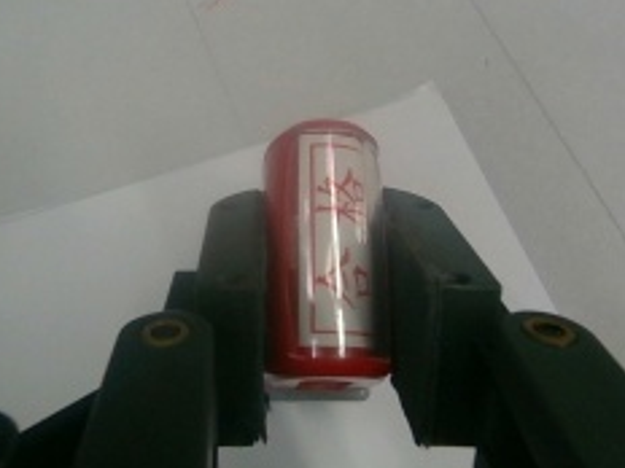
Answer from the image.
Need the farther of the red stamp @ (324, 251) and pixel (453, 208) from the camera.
Pixel (453, 208), it's more distant.
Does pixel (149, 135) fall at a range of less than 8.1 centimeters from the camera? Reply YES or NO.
NO.
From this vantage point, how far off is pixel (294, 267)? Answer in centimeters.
Its depth is about 8.9 centimeters.
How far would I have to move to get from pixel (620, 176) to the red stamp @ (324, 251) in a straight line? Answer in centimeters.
~13.2 centimeters
